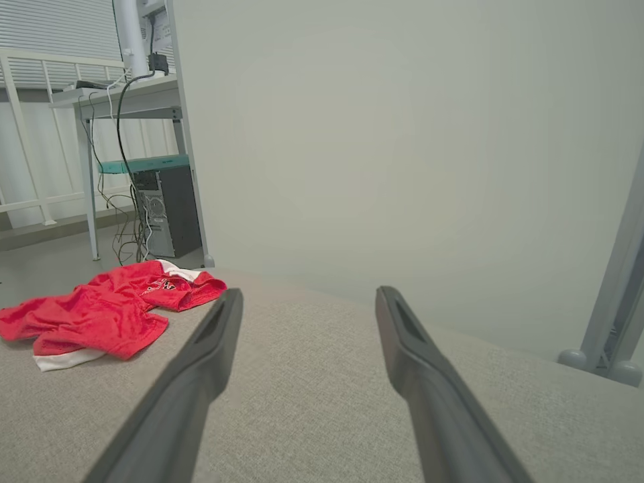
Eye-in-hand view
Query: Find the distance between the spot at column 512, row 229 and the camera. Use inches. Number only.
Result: 22.5
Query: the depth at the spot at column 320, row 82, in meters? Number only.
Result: 0.704
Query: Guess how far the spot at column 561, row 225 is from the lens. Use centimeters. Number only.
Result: 53.2
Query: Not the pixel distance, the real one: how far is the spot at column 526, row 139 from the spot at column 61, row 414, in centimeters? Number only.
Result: 67.9
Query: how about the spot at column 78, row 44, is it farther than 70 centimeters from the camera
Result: Yes
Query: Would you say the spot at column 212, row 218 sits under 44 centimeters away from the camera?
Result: No
